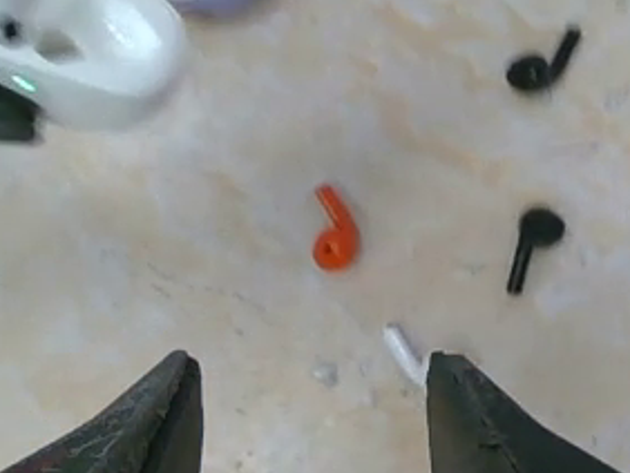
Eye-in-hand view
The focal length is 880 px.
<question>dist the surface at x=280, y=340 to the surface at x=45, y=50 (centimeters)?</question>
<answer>19.3 centimetres</answer>
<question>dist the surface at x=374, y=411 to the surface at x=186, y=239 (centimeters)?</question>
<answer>9.5 centimetres</answer>
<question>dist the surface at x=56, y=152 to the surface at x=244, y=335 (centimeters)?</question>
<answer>10.6 centimetres</answer>
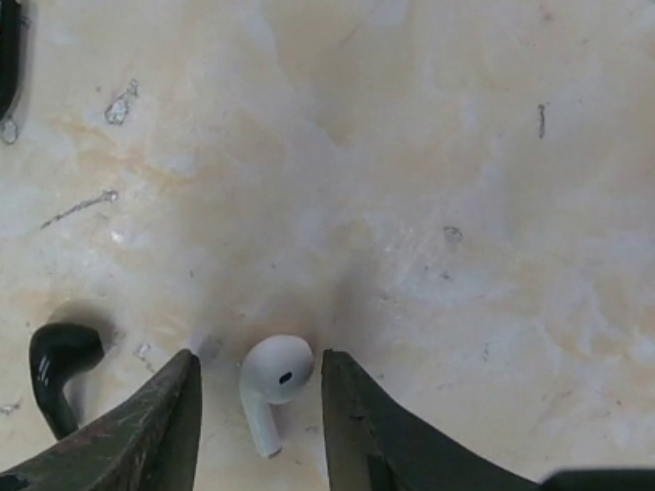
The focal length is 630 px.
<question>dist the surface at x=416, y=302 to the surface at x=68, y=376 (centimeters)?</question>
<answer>8.3 centimetres</answer>
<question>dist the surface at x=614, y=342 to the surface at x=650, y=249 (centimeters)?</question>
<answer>2.4 centimetres</answer>
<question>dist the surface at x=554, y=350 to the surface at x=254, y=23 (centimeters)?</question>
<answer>10.4 centimetres</answer>
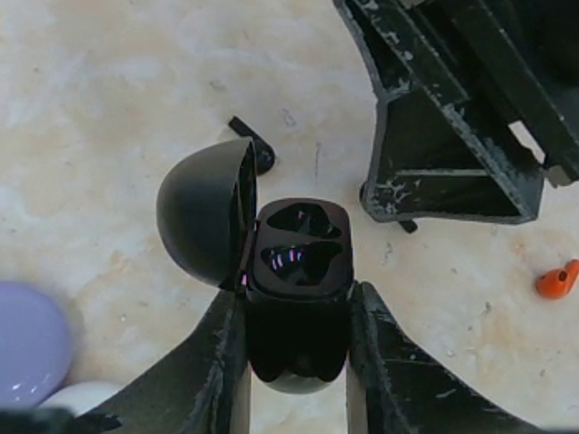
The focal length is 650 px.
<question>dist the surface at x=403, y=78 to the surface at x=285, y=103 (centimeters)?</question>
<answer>12.8 centimetres</answer>
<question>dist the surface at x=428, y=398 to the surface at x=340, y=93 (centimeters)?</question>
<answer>26.5 centimetres</answer>
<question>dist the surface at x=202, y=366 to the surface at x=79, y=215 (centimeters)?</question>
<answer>19.2 centimetres</answer>
